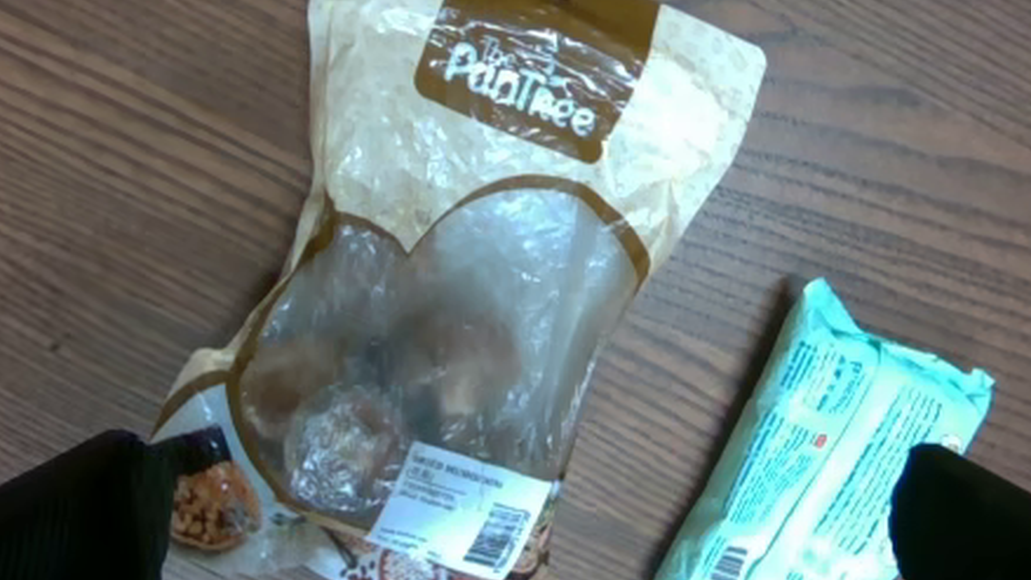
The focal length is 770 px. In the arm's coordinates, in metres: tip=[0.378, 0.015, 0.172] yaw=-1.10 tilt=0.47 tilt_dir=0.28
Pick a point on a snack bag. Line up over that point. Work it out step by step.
Snack bag: at (534, 102)
Going straight down, the gripper lands at: (477, 317)
Error right in the picture ≈ 0.019 m
Error up in the picture ≈ 0.070 m
Picture right, in the arm's axes = (cos(yaw), sin(yaw)) = (cos(-1.10), sin(-1.10)) = (0.454, -0.891)
Picture up, in the arm's axes = (-sin(yaw), cos(yaw)) = (0.891, 0.454)
Move = error right * picture right + error up * picture up = 0.019 * (0.454, -0.891) + 0.070 * (0.891, 0.454) = (0.071, 0.015) m
Goal = tip + move = (0.378, 0.015) + (0.071, 0.015) = (0.449, 0.030) m
Distance to move = sqrt(0.071^2 + 0.015^2) = 0.073 m
Already lined up (within 0.02 m)? 0.073 >= 0.02, so no
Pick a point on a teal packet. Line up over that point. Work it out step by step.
Teal packet: at (780, 562)
Going straight down, the gripper lands at: (477, 317)
Error right in the picture ≈ 0.106 m
Error up in the picture ≈ -0.088 m
Picture right, in the arm's axes = (cos(yaw), sin(yaw)) = (cos(-1.10), sin(-1.10)) = (0.454, -0.891)
Picture up, in the arm's axes = (-sin(yaw), cos(yaw)) = (0.891, 0.454)
Move = error right * picture right + error up * picture up = 0.106 * (0.454, -0.891) + (-0.088) * (0.891, 0.454) = (-0.030, -0.134) m
Goal = tip + move = (0.378, 0.015) + (-0.030, -0.134) = (0.348, -0.119) m
Distance to move = sqrt((-0.030)^2 + (-0.134)^2) = 0.137 m
Already lined up (within 0.02 m)? 0.137 >= 0.02, so no
